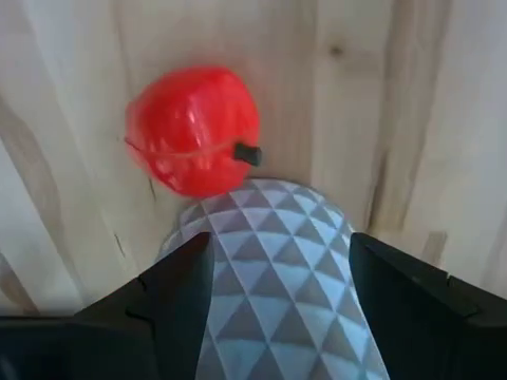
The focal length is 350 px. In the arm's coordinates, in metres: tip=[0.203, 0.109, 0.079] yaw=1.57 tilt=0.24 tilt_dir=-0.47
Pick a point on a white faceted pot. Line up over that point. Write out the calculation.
White faceted pot: at (277, 280)
Going straight down, the gripper lands at: (297, 134)
Offset right in the image ≈ -0.005 m
Offset up in the image ≈ -0.025 m
Image right, in the arm's axes = (cos(yaw), sin(yaw)) = (cos(1.57), sin(1.57)) = (0.001, 1.000)
Image up, in the arm's axes = (-sin(yaw), cos(yaw)) = (-1.000, 0.001)
Move = offset right · image right + offset up · image up = -0.005 · (0.001, 1.000) + (-0.025) · (-1.000, 0.001) = (0.025, -0.005) m
Goal = tip + move = (0.203, 0.109) + (0.025, -0.005) = (0.228, 0.104) m
Length of the move = √(0.025² + (-0.005)²) = 0.025 m
Lined up before the move (within 0.02 m)? 0.025 ≥ 0.02, so no
